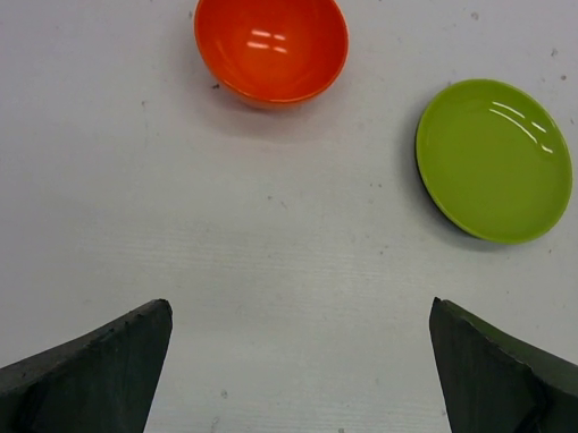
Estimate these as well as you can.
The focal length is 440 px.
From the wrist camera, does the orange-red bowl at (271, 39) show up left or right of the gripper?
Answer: Left
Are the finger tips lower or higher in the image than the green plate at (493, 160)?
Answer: Lower
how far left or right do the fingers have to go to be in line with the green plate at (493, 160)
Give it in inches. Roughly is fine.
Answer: Right by 6in
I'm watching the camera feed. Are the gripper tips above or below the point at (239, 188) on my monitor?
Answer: Below
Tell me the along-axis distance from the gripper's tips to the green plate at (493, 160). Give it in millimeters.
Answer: About 246mm
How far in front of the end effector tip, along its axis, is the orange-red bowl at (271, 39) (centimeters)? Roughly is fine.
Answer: About 29cm
